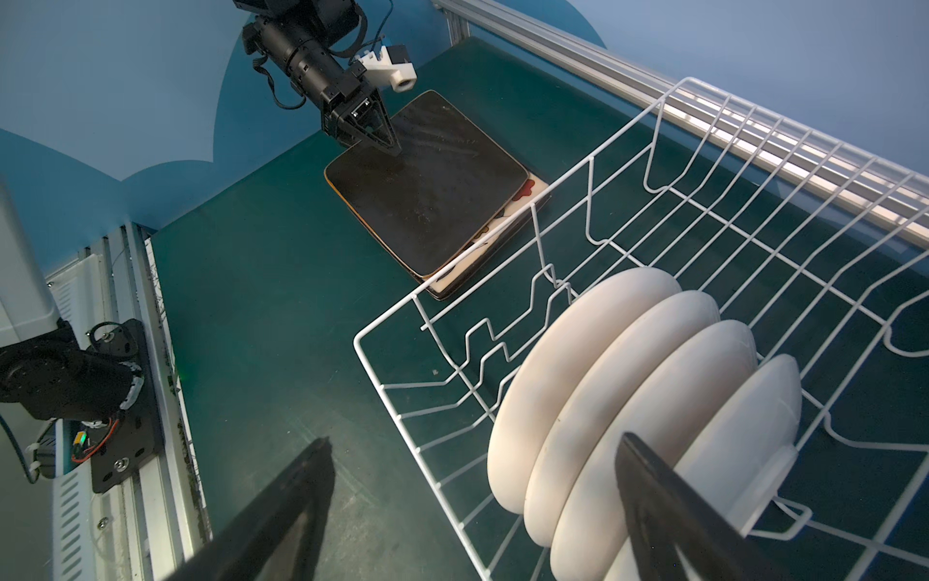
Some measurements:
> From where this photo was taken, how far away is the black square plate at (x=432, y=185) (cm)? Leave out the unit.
46.7
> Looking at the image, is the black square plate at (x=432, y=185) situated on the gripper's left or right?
left
